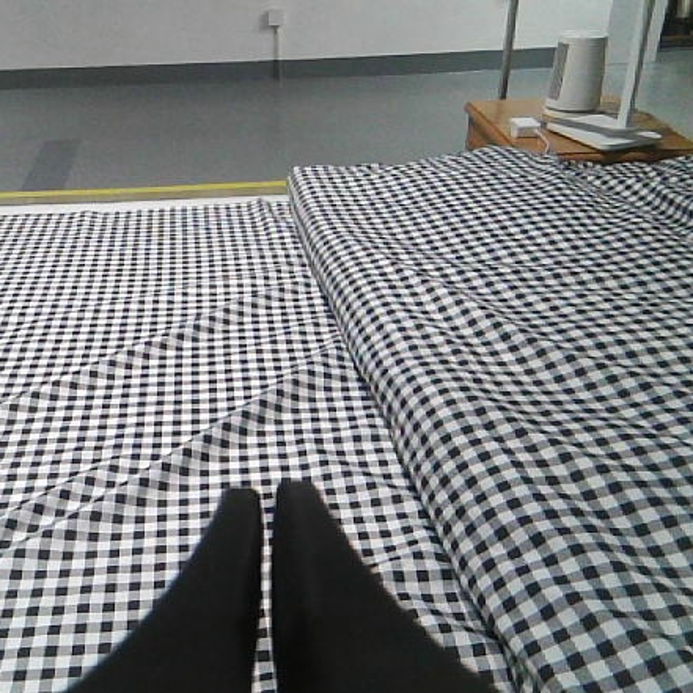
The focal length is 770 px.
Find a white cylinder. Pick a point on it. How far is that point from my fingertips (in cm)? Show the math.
Where the fingertips would meet: pixel (274, 539), depth ≈ 12.0 cm
White cylinder: pixel (577, 69), depth ≈ 189.3 cm
Forward = object depth − fingertip depth = 189.3 − 12.0 = 177.3 cm
Right of the fingertips ≈ 73.5 cm
Down from the fingertips ≈ -69.9 cm
Distance = √(forward² + right² + down²) = √(177.3² + 73.5² + (-69.9)²) = 204.3 cm
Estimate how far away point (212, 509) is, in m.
0.766
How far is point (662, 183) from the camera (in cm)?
137.6
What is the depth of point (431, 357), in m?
0.846
